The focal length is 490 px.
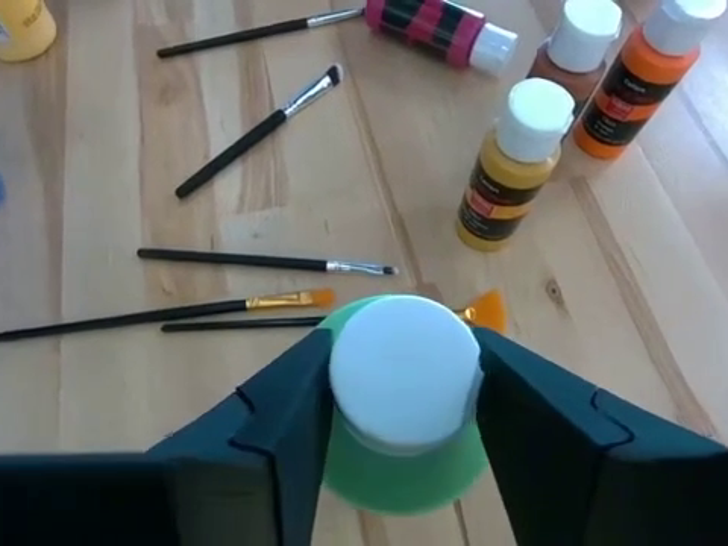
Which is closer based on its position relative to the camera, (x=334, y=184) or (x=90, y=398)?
(x=90, y=398)

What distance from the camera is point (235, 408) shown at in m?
0.07

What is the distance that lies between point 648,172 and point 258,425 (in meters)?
0.31

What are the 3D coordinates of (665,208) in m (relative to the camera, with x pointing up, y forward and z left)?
(0.038, 0.290, -0.179)

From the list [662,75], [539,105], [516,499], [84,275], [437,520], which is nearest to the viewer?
[516,499]

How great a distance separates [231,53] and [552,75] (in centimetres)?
21.5

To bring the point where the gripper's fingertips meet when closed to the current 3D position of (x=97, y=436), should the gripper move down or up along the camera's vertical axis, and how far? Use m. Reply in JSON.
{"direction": "down", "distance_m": 0.060}

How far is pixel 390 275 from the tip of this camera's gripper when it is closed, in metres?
0.16

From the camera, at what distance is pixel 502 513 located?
22.3cm

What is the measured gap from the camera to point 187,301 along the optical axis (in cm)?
26.3

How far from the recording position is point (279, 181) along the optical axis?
0.964ft

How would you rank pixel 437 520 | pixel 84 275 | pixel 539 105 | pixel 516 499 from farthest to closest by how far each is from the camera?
pixel 84 275
pixel 437 520
pixel 539 105
pixel 516 499

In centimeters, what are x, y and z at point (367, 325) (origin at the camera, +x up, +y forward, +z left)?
(-1.0, 9.2, -0.1)

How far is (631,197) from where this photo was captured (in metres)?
0.29

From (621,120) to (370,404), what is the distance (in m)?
0.26

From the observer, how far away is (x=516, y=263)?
27.4 cm

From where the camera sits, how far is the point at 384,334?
0.09m

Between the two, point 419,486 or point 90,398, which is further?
point 90,398

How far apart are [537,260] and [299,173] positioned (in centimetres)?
14.7

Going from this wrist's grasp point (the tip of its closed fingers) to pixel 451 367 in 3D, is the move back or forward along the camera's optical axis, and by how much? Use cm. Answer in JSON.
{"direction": "back", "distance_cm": 2.0}

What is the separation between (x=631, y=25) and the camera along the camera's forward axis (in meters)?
0.35

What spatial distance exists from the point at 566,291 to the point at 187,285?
20.5 cm

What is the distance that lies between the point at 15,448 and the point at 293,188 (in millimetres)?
191

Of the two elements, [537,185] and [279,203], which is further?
[279,203]

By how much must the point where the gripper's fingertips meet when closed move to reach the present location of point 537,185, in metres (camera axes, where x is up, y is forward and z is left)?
(0.057, 0.113, -0.068)

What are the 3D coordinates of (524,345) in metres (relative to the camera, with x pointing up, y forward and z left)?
(-0.037, 0.256, -0.083)

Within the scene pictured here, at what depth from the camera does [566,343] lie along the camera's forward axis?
0.26m
